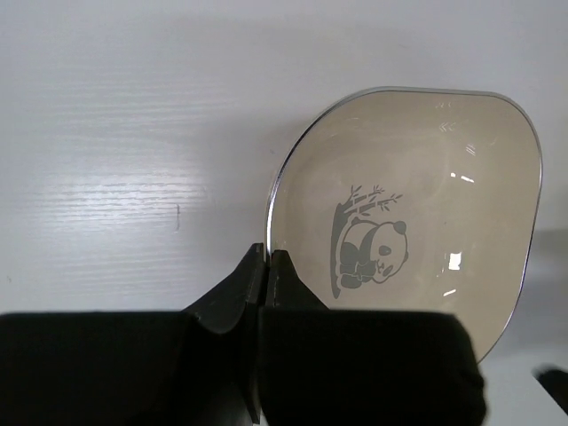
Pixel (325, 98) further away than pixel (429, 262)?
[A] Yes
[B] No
[A]

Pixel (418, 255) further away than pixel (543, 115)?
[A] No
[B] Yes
[A]

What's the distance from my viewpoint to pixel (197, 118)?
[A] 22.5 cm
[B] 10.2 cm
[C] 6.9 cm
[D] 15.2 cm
[A]

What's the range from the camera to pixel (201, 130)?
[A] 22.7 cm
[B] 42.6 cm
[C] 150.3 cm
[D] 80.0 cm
[A]

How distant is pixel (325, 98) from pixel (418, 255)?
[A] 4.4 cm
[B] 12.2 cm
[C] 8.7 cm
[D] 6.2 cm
[B]

